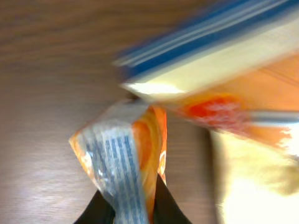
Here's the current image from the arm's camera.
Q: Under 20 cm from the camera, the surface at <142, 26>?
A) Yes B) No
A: A
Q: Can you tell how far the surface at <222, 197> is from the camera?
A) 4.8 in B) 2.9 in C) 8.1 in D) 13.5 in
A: A
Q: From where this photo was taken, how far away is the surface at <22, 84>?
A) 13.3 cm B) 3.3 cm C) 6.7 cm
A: A
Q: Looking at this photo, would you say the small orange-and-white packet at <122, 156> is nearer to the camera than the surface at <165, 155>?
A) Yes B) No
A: A
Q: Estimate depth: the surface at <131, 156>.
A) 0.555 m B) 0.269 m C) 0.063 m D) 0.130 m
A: C
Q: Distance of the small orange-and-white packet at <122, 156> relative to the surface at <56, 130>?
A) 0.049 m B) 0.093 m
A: B
